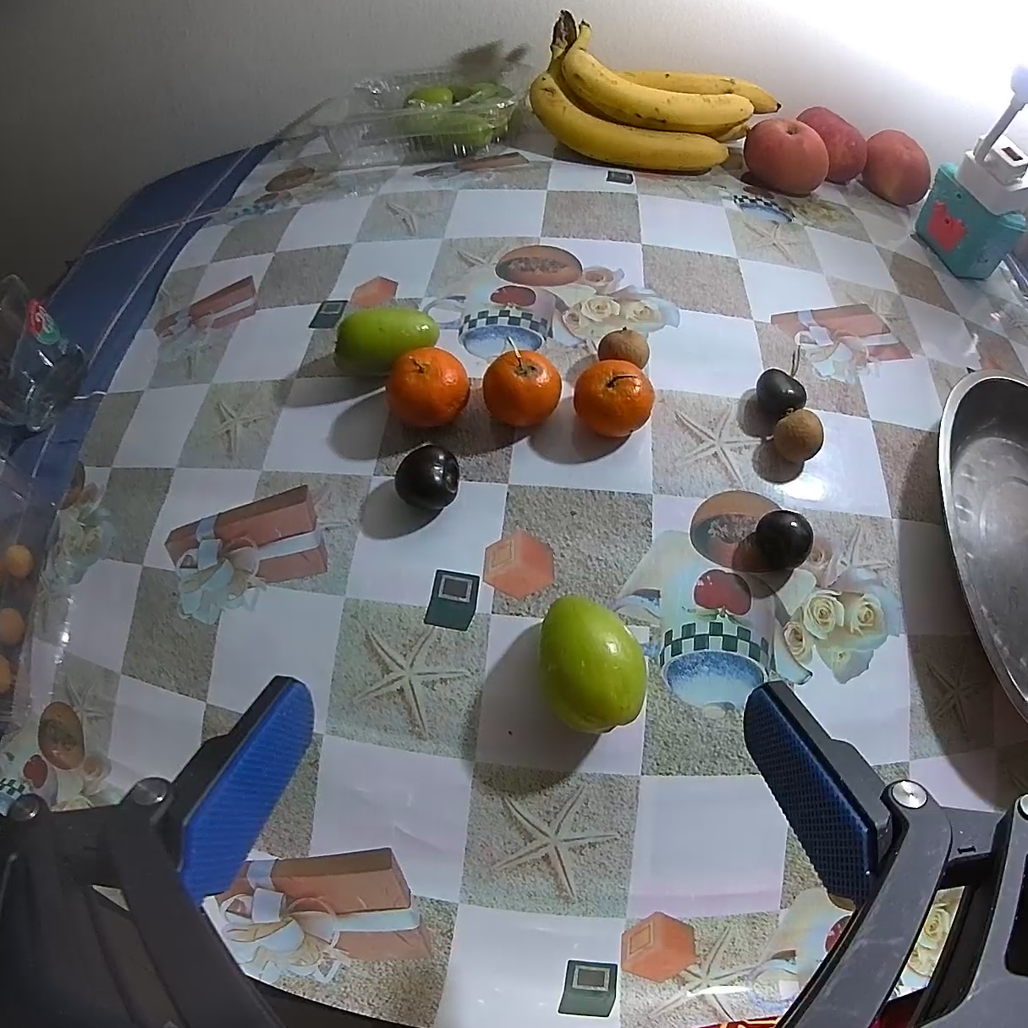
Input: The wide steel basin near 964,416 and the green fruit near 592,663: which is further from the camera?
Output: the wide steel basin
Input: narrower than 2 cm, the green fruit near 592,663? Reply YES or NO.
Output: NO
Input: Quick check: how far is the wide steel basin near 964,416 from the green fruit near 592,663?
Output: 26.9 cm
